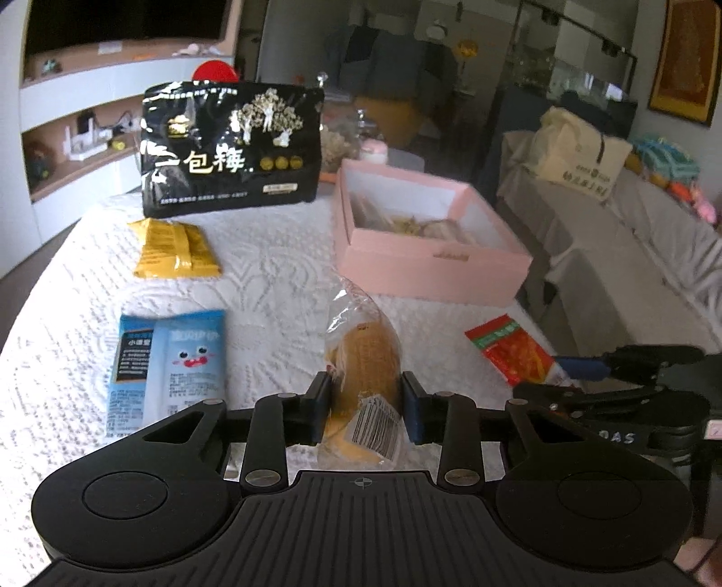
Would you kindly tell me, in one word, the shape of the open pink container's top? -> Rectangular
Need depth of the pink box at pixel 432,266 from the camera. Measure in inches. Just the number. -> 12.4
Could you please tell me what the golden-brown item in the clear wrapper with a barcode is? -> It is a wrapped piece of bread.
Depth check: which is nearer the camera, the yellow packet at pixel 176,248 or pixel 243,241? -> yellow packet at pixel 176,248
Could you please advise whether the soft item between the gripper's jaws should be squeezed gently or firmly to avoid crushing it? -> Gently
